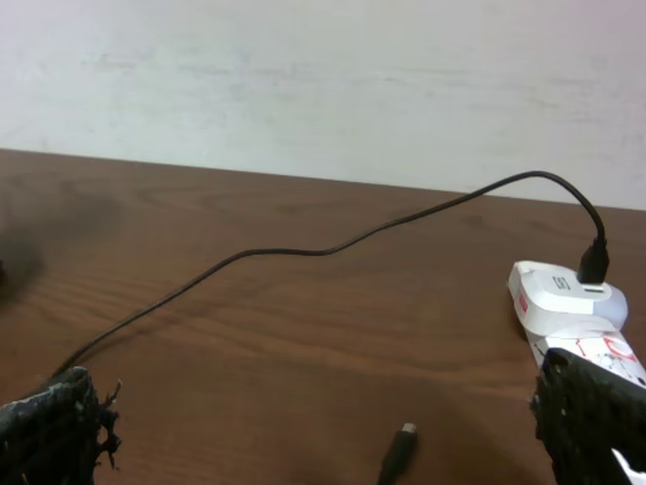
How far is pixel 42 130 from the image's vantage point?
656 mm

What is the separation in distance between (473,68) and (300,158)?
0.244 m

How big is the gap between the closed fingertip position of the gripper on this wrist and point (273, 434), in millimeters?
199

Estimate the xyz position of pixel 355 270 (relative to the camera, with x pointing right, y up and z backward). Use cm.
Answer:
(3.2, -2.7, -43.3)

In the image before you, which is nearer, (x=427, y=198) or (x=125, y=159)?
(x=427, y=198)

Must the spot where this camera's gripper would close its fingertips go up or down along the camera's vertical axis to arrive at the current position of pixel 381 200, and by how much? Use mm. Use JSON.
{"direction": "up", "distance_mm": 89}

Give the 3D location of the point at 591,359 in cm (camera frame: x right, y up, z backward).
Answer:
(18.2, -7.9, -30.3)

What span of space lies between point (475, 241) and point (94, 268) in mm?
400

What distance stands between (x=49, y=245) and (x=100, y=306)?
13.6 centimetres

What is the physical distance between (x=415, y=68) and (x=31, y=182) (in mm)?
532

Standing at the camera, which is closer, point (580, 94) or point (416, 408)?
point (416, 408)

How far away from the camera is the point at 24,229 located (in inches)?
18.65

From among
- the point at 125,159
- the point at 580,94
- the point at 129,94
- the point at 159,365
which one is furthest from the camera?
the point at 125,159

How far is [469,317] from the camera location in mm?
377

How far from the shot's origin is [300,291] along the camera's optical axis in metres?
0.399

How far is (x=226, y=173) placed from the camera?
0.635 m

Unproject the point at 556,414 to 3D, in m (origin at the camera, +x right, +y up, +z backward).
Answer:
(0.047, -0.035, -0.089)

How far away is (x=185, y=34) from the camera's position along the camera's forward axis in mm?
550

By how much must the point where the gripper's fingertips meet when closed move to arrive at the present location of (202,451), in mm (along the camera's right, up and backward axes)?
(-69, -92, -165)

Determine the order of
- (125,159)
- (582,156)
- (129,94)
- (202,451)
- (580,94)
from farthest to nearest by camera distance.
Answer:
(125,159), (129,94), (582,156), (580,94), (202,451)

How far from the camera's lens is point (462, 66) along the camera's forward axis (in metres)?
0.520

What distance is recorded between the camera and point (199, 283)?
0.403 metres

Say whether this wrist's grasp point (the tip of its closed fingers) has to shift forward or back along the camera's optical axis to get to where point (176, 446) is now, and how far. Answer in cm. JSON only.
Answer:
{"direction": "forward", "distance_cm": 16.7}

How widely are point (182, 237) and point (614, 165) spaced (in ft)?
1.735

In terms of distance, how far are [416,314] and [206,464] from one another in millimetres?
205

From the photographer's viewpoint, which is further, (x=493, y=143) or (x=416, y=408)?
(x=493, y=143)

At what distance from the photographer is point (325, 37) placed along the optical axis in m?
0.527
